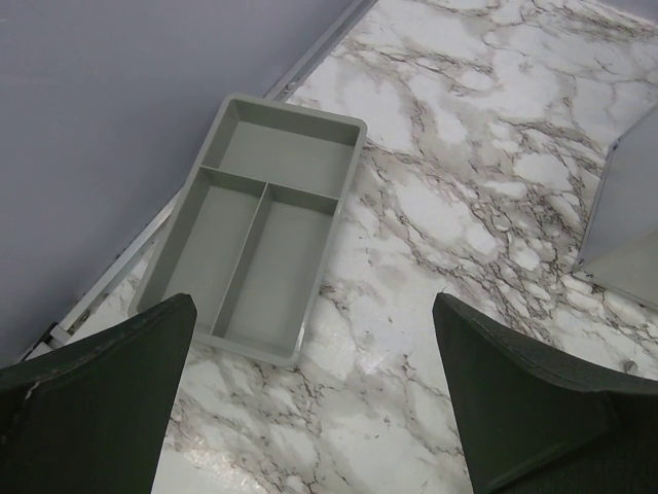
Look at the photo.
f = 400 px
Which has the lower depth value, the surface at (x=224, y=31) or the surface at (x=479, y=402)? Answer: The surface at (x=479, y=402).
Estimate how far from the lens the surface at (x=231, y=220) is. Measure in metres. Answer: 0.384 m.
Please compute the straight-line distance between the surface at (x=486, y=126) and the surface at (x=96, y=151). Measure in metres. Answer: 0.370 m.
